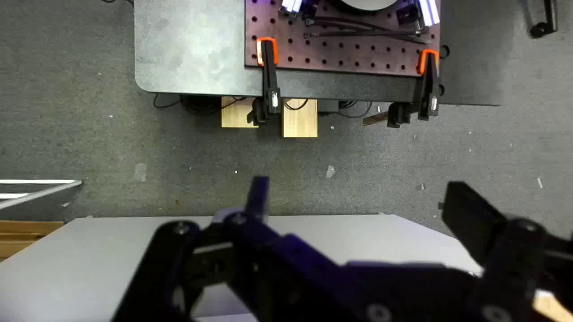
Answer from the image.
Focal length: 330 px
- the surface at (281, 273) depth (from camera): 8.7 centimeters.
- the surface at (408, 15) or the surface at (421, 292) farther away: The surface at (408, 15).
- distance the surface at (489, 243) to the surface at (421, 292): 5.6 centimeters.
- depth to the surface at (489, 243): 12.4 centimeters.
- the surface at (438, 275) distance to camera: 9.5 centimeters.
- distance from camera to the surface at (446, 271): 9.2 centimeters.
- estimated depth of the surface at (267, 52): 51.9 centimeters.
